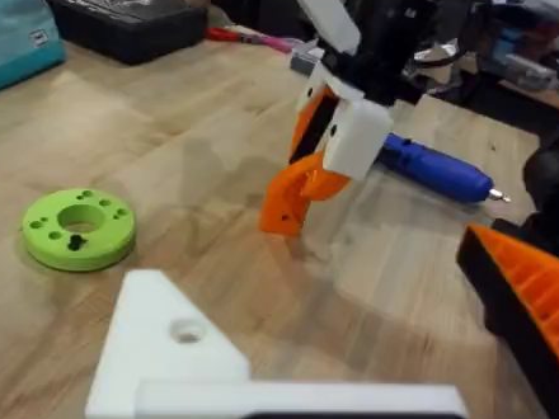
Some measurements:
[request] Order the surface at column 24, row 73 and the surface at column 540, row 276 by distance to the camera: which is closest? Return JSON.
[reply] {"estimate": "surface at column 540, row 276"}
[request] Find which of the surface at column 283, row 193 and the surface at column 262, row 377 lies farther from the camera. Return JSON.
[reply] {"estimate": "surface at column 283, row 193"}
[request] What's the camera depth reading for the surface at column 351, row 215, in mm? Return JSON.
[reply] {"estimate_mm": 518}
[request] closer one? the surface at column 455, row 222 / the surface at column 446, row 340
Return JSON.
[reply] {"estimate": "surface at column 446, row 340"}
